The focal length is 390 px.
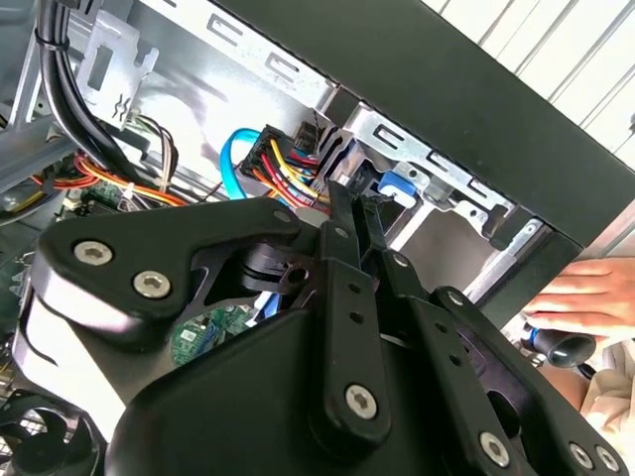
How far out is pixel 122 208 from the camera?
31.4 centimetres

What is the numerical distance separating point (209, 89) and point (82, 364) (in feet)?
0.882

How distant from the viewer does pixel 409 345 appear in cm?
9.4

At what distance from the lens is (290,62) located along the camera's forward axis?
0.135m

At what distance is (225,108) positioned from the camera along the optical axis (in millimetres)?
303

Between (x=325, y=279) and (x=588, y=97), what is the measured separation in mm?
335

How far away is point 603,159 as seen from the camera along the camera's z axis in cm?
15.3

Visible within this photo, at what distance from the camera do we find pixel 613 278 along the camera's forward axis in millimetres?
370

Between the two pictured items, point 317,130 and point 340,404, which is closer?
point 340,404

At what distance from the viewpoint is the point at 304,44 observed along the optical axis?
0.424 ft

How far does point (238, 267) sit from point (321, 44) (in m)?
0.079

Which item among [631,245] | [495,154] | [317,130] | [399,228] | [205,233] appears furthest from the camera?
[631,245]

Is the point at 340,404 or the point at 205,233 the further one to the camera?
the point at 205,233

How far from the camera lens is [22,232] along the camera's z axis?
1.068 ft

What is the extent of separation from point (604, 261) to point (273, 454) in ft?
1.421

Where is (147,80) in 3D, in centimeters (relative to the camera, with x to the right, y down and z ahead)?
(-12.6, -11.6, 29.1)

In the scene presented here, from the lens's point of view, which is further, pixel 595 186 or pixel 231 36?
pixel 595 186

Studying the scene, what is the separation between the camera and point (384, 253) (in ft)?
0.422

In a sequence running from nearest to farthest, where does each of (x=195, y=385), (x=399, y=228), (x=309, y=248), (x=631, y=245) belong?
(x=195, y=385)
(x=309, y=248)
(x=399, y=228)
(x=631, y=245)

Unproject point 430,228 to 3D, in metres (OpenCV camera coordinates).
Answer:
(0.082, -0.005, 0.284)

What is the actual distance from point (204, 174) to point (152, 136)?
49mm

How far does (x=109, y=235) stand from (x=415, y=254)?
0.241 metres

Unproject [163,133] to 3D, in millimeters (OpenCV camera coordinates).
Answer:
(-103, -69, 263)
